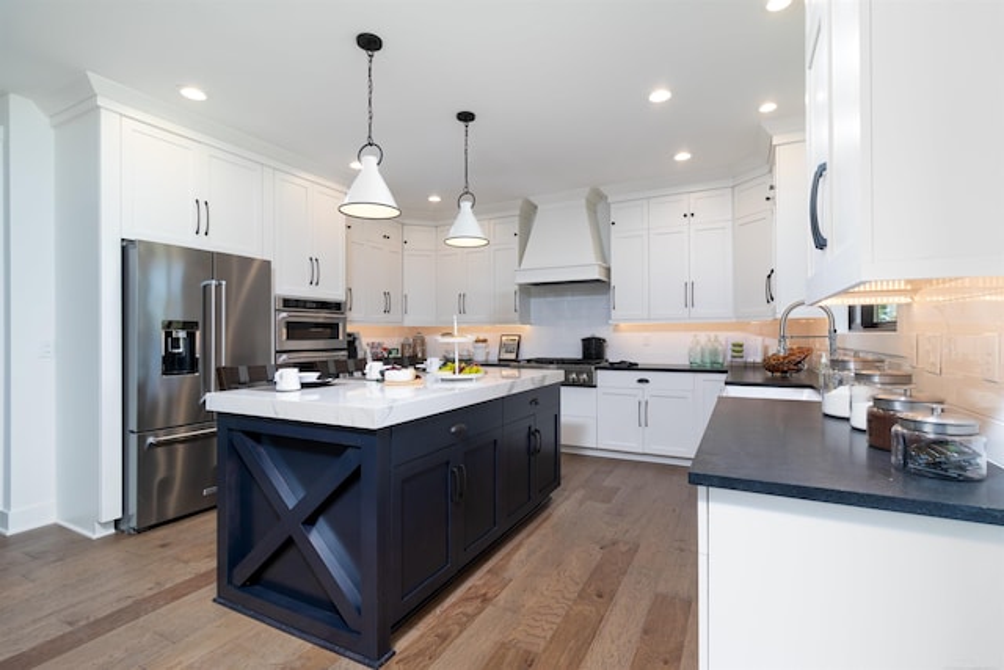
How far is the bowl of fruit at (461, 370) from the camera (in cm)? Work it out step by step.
Opposite edges: (438, 371), (484, 371)
Actual size ≈ 24.6 cm
Size in the image = 484 - 438 = 46 px
Focal length ≈ 490 px
Depth = focal length * actual size / size in the image = 490 * 24.6 / 46 = 262.0 cm
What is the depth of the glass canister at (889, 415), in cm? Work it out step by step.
Opposite edges: (870, 447), (929, 396)
Actual size ≈ 18.3 cm
Size in the image = sqrt((929 - 870)^2 + (447 - 396)^2) = 78 px
Depth = focal length * actual size / size in the image = 490 * 18.3 / 78 = 115.0 cm
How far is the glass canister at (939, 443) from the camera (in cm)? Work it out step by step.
Opposite edges: (891, 445), (986, 445)
Actual size ≈ 17.7 cm
Size in the image = 986 - 891 = 95 px
Depth = focal length * actual size / size in the image = 490 * 17.7 / 95 = 91.3 cm
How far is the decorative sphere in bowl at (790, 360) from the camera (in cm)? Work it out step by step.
Opposite edges: (762, 364), (811, 354)
Actual size ≈ 34.7 cm
Size in the image = sqrt((811 - 762)^2 + (364 - 354)^2) = 50 px
Depth = focal length * actual size / size in the image = 490 * 34.7 / 50 = 340.1 cm
